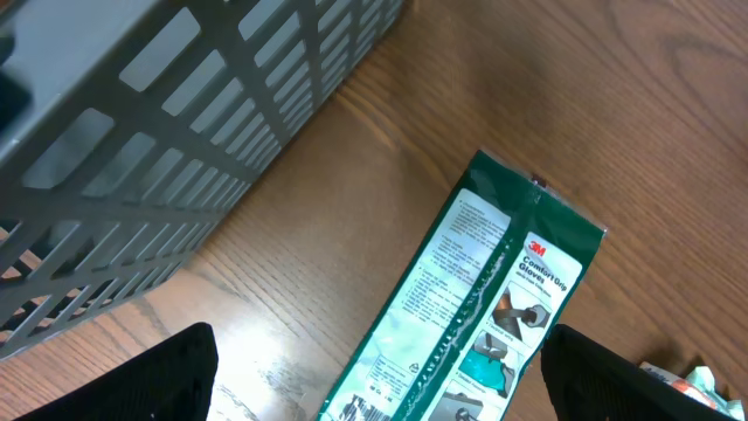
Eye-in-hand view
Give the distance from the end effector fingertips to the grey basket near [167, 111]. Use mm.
99mm
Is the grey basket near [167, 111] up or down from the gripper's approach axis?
up
